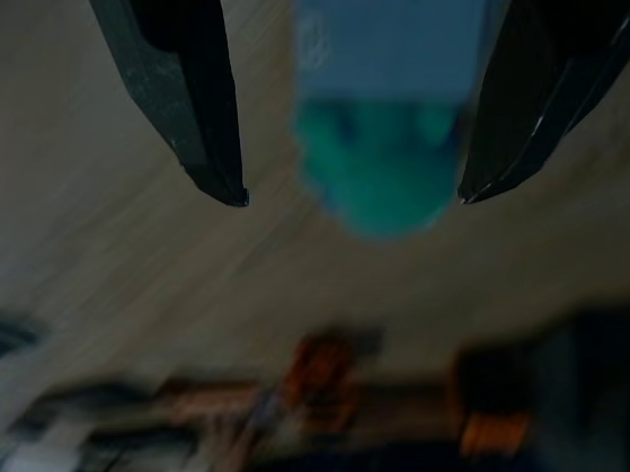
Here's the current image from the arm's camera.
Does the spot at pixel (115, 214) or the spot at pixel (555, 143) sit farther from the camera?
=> spot at pixel (115, 214)
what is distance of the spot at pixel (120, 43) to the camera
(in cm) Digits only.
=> 6.9
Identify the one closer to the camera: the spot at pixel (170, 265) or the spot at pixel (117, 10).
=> spot at pixel (117, 10)
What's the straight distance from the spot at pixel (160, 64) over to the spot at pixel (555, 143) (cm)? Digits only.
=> 6.6
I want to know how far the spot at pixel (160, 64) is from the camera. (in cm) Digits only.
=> 6.3
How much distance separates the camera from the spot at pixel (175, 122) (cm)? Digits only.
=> 7.2
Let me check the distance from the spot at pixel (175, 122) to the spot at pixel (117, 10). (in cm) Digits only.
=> 1.7
